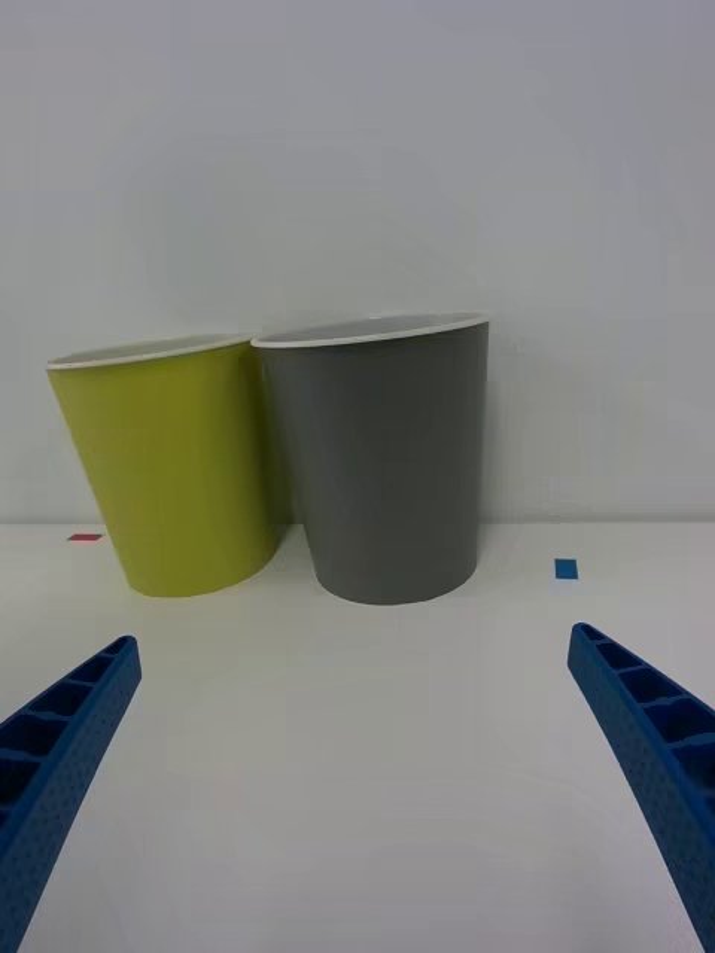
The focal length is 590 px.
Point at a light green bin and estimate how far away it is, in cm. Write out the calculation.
Location: (172, 469)
Endpoints: (90, 485), (269, 445)
Apparent size = sqrt((269 - 90)^2 + (485 - 445)^2) = 183 px
Real size ≈ 16.8 cm
Depth = focal length * real size / apparent size = 590 * 16.8 / 183 = 54.2 cm
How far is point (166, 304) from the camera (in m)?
0.632
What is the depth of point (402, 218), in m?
0.549
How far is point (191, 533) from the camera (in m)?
0.530
